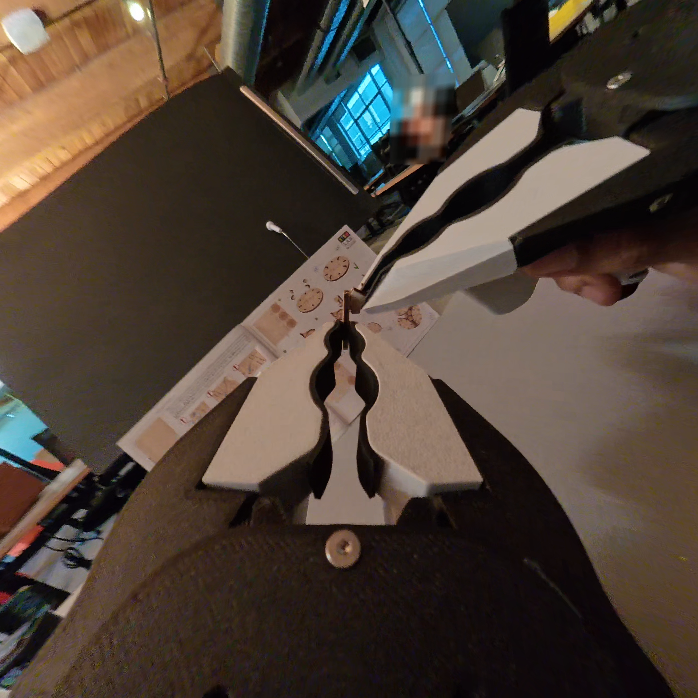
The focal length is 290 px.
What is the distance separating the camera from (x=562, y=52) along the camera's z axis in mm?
2569

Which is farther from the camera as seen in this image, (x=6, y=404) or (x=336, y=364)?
(x=6, y=404)

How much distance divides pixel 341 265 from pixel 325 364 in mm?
285

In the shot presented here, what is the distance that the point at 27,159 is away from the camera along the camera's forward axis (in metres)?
3.212

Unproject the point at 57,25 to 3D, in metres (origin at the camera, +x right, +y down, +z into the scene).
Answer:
(-2.616, -2.896, 2.625)

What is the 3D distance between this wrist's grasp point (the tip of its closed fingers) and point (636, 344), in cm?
19.6

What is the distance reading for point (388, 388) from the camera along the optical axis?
0.091 metres

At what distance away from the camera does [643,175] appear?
3.22 inches

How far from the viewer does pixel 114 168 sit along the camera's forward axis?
0.359 m

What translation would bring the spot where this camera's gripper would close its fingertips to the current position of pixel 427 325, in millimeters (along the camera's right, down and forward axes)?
(100, -16, 222)

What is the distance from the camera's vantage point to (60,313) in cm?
33.1

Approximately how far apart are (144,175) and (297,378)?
0.422 m

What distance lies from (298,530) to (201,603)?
17 mm

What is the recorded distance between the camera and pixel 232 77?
1.318 feet

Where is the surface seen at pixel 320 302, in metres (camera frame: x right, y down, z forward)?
(-0.034, -0.056, 0.352)

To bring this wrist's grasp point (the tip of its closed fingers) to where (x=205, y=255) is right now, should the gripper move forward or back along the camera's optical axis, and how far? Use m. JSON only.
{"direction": "forward", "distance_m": 0.206}

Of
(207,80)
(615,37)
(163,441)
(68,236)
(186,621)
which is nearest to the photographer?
(186,621)

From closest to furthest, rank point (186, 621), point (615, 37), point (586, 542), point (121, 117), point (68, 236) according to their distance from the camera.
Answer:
1. point (186, 621)
2. point (615, 37)
3. point (586, 542)
4. point (68, 236)
5. point (121, 117)

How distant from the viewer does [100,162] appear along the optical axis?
1.175ft

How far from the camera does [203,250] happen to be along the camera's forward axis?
14.15 inches

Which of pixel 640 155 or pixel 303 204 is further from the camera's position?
pixel 303 204

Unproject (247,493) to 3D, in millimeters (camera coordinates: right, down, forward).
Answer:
(-22, 31, 63)

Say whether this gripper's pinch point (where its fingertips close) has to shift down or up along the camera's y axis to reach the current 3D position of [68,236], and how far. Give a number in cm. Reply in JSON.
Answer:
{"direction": "up", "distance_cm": 11.8}

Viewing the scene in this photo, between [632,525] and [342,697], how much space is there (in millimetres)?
172

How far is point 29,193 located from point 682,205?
20.258ft

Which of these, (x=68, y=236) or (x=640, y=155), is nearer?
(x=640, y=155)

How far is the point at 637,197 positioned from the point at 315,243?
1.106ft
